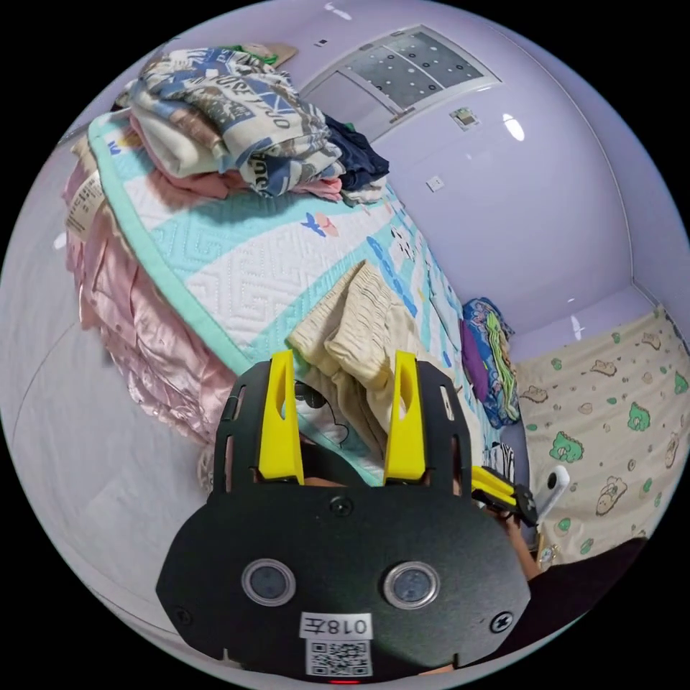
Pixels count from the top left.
<question>I want the depth gap: how far behind the spot at pixel [222, 374] is the spot at pixel [495, 201]? A rough figure will do.</question>
<answer>The difference in camera distance, the spot at pixel [495, 201] minus the spot at pixel [222, 374], is 33 inches.</answer>
<question>I want the depth gap: how far behind the spot at pixel [435, 269] is the spot at pixel [434, 256]? A rough figure will do.</question>
<answer>The difference in camera distance, the spot at pixel [434, 256] minus the spot at pixel [435, 269], is 8 inches.</answer>
<question>I want the depth gap: how far behind the spot at pixel [168, 391] is the spot at pixel [491, 419]? A rough figure will do.</question>
<answer>The difference in camera distance, the spot at pixel [491, 419] minus the spot at pixel [168, 391], is 35 inches.</answer>
